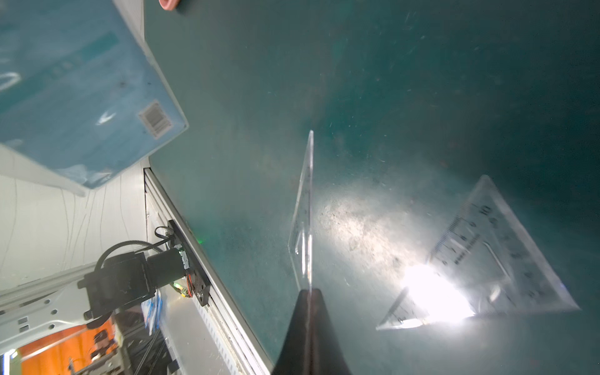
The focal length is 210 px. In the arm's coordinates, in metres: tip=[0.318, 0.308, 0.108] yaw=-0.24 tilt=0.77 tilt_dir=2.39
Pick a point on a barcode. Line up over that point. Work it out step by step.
Barcode: pixel (152, 116)
Where the gripper would land: (382, 242)
Gap right in the picture: about -0.124 m
Gap up in the picture: about 0.088 m
Picture right, in the arm's axes = (cos(yaw), sin(yaw)) = (cos(-0.24), sin(-0.24)) = (0.971, -0.238)
Picture up, in the arm's axes = (-sin(yaw), cos(yaw)) = (0.238, 0.971)
Move = gap right * picture right + gap up * picture up = -0.124 * (0.971, -0.238) + 0.088 * (0.238, 0.971) = (-0.099, 0.115) m
Target = tip + move = (0.318, 0.308) + (-0.099, 0.115) = (0.219, 0.423) m
Length of the move = sqrt((-0.099)^2 + 0.115^2) = 0.152 m
Lined up already (within 0.02 m)? 0.152 >= 0.02, so no
